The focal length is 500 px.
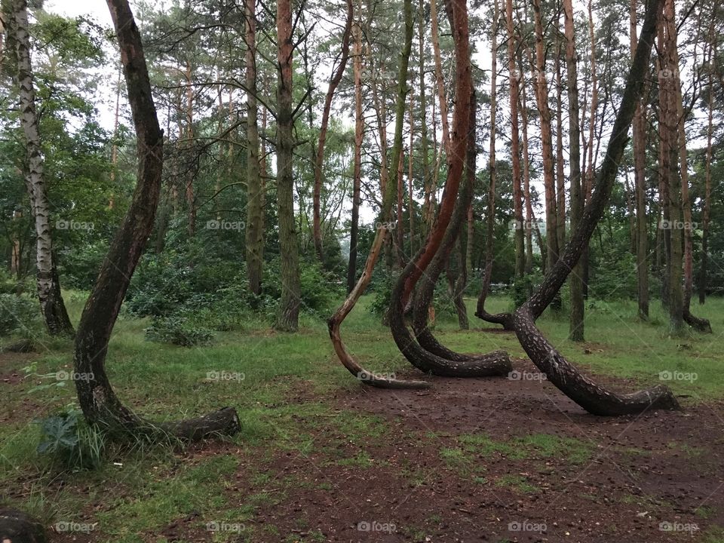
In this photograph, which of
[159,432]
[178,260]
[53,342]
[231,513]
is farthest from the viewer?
[178,260]

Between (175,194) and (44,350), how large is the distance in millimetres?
15161

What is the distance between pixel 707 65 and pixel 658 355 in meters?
11.0

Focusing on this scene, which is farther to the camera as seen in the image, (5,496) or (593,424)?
(593,424)

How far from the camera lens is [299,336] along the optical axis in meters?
10.6

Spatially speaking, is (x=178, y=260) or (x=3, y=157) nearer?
(x=3, y=157)

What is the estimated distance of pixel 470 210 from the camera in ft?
49.3

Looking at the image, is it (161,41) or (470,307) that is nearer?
(161,41)

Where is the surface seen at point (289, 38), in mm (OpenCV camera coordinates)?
(-1614, -5230, 11164)

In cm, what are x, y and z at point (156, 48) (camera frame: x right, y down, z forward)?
(-526, -570, 1274)

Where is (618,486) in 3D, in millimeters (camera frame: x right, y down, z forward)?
(2034, 1700, 3947)

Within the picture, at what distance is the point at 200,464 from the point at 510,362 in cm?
555

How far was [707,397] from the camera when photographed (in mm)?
6676

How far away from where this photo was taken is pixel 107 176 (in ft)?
41.6

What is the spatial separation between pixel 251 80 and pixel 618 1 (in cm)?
1248

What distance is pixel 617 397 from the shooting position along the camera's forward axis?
19.1 feet

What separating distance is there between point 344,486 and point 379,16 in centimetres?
1890

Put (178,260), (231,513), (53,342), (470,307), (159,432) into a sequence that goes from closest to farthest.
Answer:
(231,513) < (159,432) < (53,342) < (178,260) < (470,307)

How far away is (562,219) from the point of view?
15.9 meters

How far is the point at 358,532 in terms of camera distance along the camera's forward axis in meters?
3.22

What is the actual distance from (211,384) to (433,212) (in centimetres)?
951

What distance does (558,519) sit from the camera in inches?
134

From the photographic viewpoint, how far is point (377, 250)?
661cm
